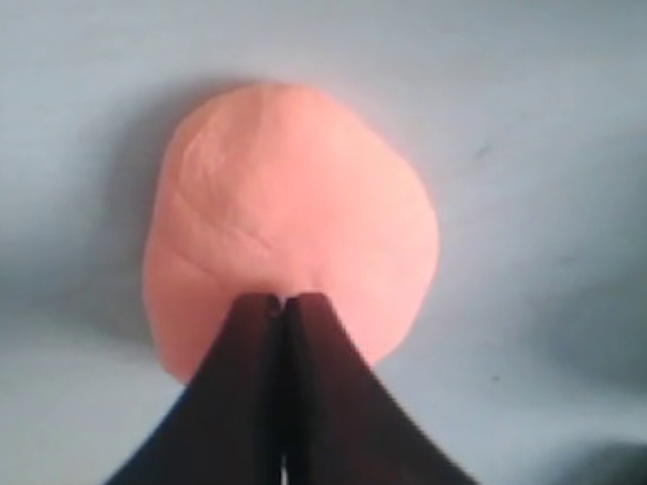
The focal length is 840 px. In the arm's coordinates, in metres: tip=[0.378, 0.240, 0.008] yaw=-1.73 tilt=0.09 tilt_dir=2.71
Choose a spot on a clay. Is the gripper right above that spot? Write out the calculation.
Clay: at (283, 198)
Going straight down, the gripper lands at: (286, 242)
Gap right in the image ≈ -0.002 m
Gap up in the image ≈ 0.017 m
Image right, in the arm's axes = (cos(yaw), sin(yaw)) = (cos(-1.73), sin(-1.73)) = (-0.159, -0.987)
Image up, in the arm's axes = (-sin(yaw), cos(yaw)) = (0.987, -0.159)
Move = gap right × image right + gap up × image up = -0.002 × (-0.159, -0.987) + 0.017 × (0.987, -0.159) = (0.017, -0.001) m
Goal = tip + move = (0.378, 0.240) + (0.017, -0.001) = (0.395, 0.239) m
Distance to move = √(0.017² + (-0.001)²) = 0.017 m
Lined up (within 0.02 m)? 0.017 < 0.02, so yes
